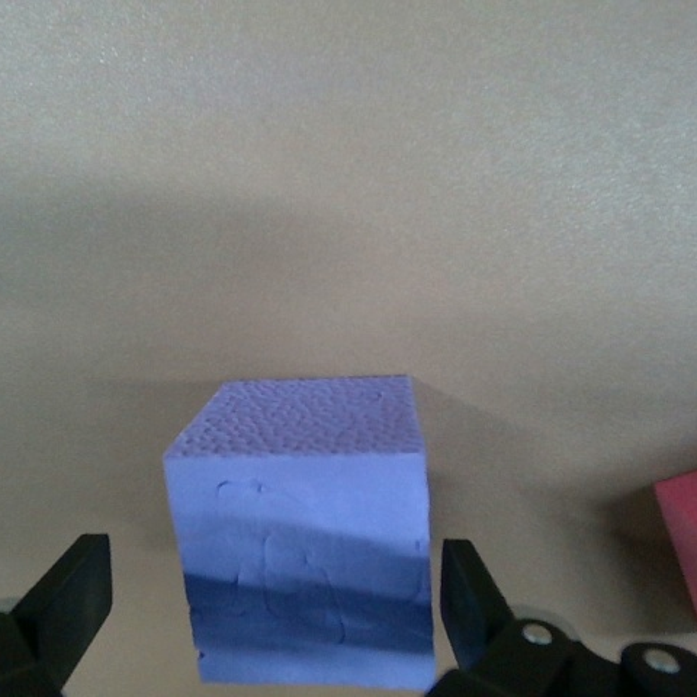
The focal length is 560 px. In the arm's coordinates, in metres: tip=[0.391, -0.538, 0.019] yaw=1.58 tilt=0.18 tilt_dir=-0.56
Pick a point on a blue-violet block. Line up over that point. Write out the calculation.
Blue-violet block: pixel (308, 530)
Where the gripper would land: (277, 567)
Offset right in the image ~ 0.013 m
Offset up in the image ~ 0.031 m
Image right, in the arm's axes = (cos(yaw), sin(yaw)) = (cos(1.58), sin(1.58)) = (-0.009, 1.000)
Image up, in the arm's axes = (-sin(yaw), cos(yaw)) = (-1.000, -0.009)
Move = offset right * image right + offset up * image up = 0.013 * (-0.009, 1.000) + 0.031 * (-1.000, -0.009) = (-0.031, 0.013) m
New position = tip + move = (0.391, -0.538) + (-0.031, 0.013) = (0.360, -0.525) m
Length of the move = sqrt((-0.031)**2 + 0.013**2) = 0.034 m
Lined up before moving (within 0.02 m)? 0.034 >= 0.02, so no
